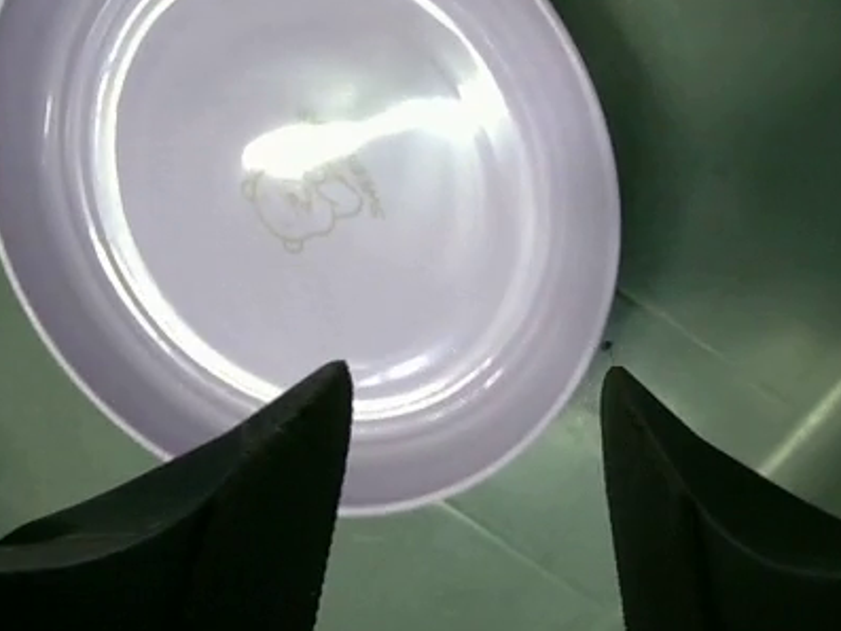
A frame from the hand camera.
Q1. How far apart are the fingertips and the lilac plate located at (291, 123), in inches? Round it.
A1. 6

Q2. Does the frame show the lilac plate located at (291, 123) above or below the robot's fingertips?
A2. above

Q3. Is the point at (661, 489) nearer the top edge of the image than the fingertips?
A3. no

